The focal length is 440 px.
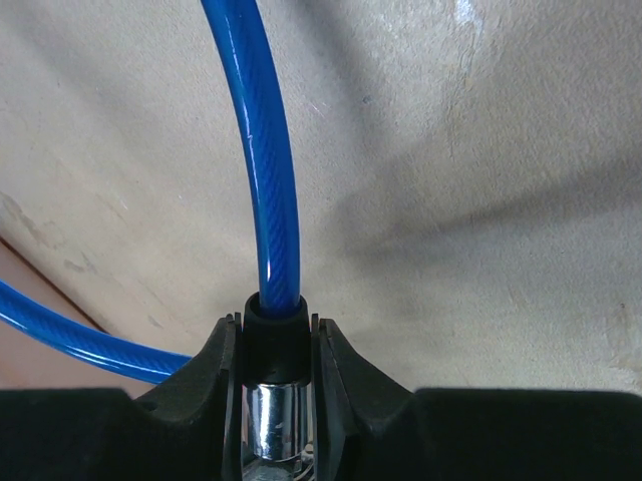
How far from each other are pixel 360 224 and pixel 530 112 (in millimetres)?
67

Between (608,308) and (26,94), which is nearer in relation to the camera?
(608,308)

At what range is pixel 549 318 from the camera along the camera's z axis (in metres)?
0.142

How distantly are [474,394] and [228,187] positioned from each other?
15.7cm

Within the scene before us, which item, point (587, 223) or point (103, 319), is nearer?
point (587, 223)

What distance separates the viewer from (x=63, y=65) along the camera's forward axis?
7.12 inches

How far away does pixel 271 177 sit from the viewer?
0.355 ft

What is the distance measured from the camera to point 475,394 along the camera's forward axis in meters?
0.035

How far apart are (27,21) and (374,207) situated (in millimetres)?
165

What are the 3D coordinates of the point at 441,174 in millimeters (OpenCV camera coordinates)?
(34, -19, 126)

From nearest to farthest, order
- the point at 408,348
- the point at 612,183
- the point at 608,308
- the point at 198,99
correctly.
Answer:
the point at 612,183 → the point at 608,308 → the point at 198,99 → the point at 408,348

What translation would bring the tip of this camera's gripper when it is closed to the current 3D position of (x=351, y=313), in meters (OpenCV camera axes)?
(0.027, 0.004, 0.049)

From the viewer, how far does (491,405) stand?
0.034 meters

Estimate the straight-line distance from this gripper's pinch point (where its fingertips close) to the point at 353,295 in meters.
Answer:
0.048

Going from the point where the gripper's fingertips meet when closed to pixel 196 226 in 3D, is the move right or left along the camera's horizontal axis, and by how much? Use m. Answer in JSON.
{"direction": "left", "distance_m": 0.049}

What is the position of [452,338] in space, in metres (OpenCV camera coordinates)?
(0.051, 0.038, 0.172)

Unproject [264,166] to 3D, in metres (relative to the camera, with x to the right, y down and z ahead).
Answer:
(-0.014, -0.018, 0.107)

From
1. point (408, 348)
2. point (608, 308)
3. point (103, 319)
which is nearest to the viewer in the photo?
point (608, 308)

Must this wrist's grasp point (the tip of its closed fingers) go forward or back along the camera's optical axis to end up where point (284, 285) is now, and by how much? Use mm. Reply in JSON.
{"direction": "back", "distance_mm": 25}

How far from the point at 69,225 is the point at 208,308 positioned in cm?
13.0

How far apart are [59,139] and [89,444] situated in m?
0.241

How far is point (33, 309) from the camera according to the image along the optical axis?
15.1 cm

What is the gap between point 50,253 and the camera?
1.256 ft

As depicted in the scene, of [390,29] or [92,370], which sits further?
[92,370]

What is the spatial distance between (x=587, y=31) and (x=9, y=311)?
0.617 feet

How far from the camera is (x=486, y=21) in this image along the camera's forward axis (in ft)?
0.313

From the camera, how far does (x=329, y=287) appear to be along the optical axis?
0.628 feet
